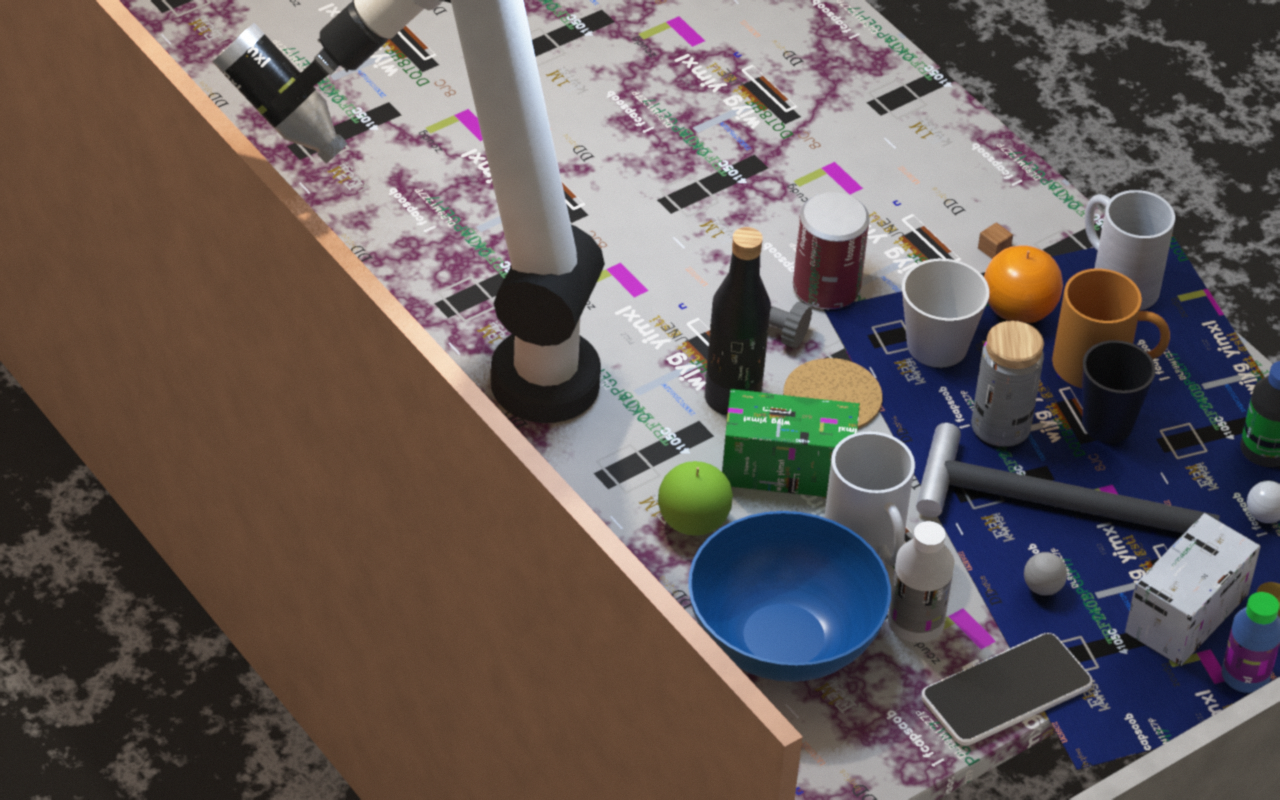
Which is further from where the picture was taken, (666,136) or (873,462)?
(666,136)

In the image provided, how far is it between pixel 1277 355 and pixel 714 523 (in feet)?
4.47

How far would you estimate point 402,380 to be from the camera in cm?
377.1

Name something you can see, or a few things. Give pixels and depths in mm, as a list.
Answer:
- jar [1008, 383]: 3876 mm

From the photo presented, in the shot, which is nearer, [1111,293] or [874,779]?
[874,779]

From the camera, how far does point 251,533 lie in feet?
14.15

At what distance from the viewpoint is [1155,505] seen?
3870 millimetres

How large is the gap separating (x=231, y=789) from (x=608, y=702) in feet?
2.76

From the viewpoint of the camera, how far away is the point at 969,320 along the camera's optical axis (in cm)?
396.8

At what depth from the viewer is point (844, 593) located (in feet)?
12.38

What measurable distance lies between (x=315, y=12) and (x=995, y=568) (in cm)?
109.8

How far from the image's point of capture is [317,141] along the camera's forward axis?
380.2cm

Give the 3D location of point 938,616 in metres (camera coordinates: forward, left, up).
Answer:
(3.745, -0.294, -0.213)

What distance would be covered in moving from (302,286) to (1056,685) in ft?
2.84

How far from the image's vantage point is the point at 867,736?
12.075 feet

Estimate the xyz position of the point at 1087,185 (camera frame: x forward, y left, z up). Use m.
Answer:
(5.145, -0.605, 0.290)

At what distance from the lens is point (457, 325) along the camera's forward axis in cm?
403.8

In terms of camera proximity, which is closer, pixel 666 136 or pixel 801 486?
pixel 801 486
